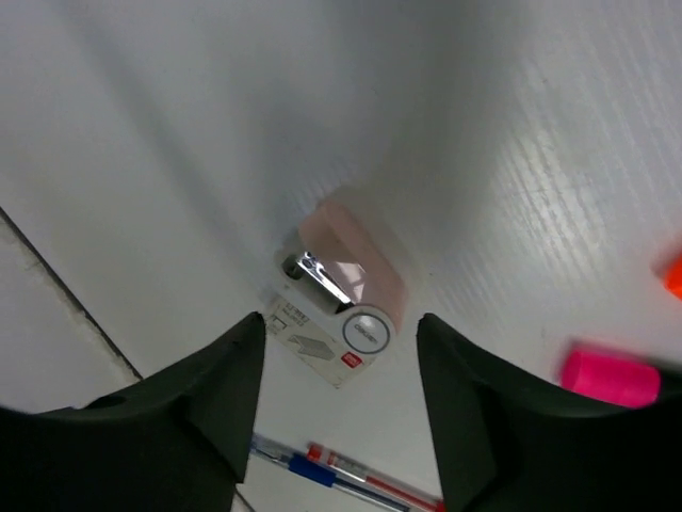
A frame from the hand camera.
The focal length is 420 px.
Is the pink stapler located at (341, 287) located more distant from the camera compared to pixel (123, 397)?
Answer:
Yes
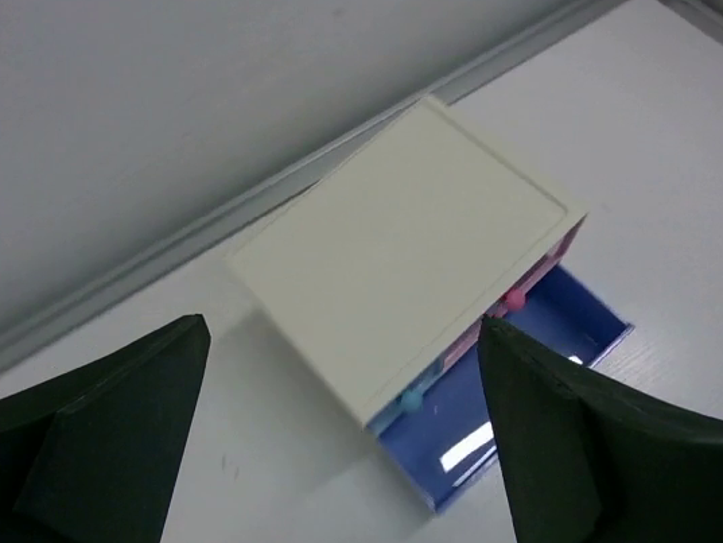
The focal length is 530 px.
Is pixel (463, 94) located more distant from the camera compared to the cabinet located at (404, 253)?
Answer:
Yes
